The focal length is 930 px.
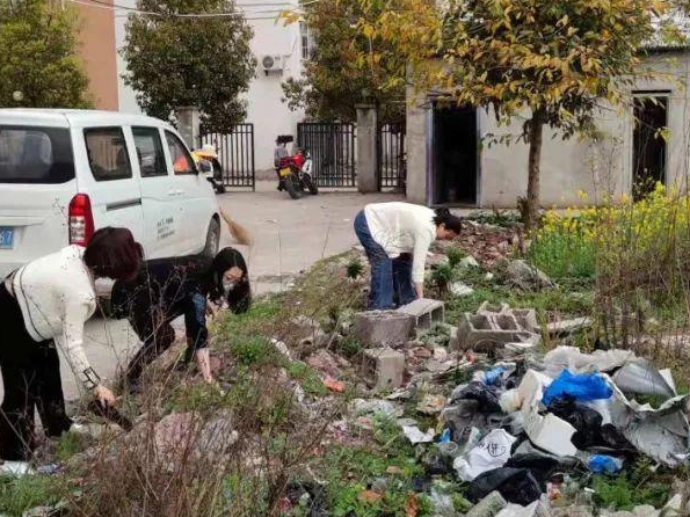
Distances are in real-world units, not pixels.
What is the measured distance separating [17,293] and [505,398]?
96.4 inches

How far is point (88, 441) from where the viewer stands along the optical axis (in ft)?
13.0

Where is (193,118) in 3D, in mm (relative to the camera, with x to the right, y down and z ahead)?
(-3701, -3411, 22609)

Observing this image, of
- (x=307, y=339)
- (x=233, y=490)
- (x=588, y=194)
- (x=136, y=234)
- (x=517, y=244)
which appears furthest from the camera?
(x=588, y=194)

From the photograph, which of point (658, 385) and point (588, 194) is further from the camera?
point (588, 194)

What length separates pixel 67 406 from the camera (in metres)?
5.73

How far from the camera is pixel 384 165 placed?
23.5 m

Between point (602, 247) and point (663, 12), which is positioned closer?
point (602, 247)

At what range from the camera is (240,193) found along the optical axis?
75.8ft

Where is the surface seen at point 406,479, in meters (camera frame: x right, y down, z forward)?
(0.29, 1.03, 4.32)

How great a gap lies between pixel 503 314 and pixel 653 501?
2779 mm

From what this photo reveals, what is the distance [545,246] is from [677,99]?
325 inches

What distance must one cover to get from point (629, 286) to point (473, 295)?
2.19 metres

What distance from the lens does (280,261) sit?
1162 centimetres

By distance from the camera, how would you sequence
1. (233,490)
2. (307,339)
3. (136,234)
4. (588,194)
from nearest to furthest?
(233,490) < (307,339) < (136,234) < (588,194)

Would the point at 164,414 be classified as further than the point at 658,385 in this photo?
No

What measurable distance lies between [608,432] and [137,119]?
5.88 meters

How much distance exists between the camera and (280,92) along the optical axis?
110 feet

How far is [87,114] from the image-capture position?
7941mm

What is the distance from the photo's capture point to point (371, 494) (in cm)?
409

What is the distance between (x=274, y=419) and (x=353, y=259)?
6.86 metres

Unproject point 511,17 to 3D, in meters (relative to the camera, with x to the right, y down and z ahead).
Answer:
(2.02, -2.91, 11.12)

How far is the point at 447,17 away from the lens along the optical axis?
38.3ft
